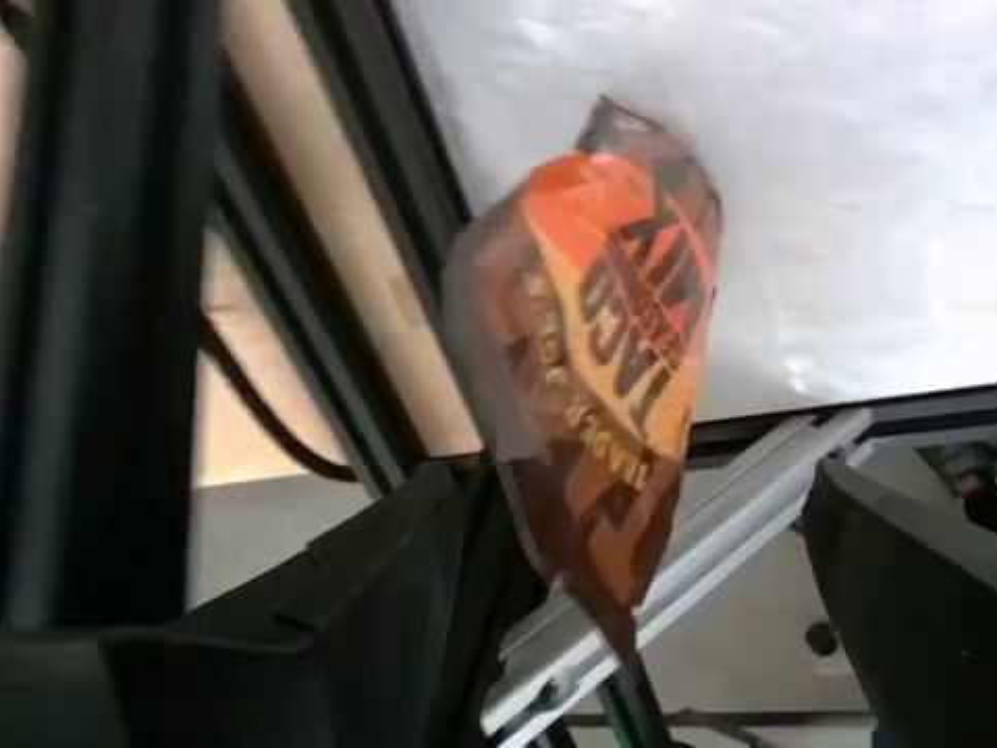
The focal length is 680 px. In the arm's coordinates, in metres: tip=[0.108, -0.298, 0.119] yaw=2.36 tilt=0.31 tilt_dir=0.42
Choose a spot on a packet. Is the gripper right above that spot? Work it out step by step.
Packet: pixel (595, 354)
Spot straight below the gripper: (638, 378)
Offset right in the image ≈ -0.009 m
Offset up in the image ≈ 0.008 m
Image right, in the arm's axes = (cos(yaw), sin(yaw)) = (cos(2.36), sin(2.36)) = (-0.710, 0.704)
Image up, in the arm's axes = (-sin(yaw), cos(yaw)) = (-0.704, -0.710)
Move = offset right · image right + offset up · image up = -0.009 · (-0.710, 0.704) + 0.008 · (-0.704, -0.710) = (0.001, -0.012) m
Target = tip + move = (0.108, -0.298) + (0.001, -0.012) = (0.109, -0.310) m
Length of the move = √(0.001² + (-0.012)²) = 0.012 m
Lined up (within 0.02 m)? 0.012 < 0.02, so yes
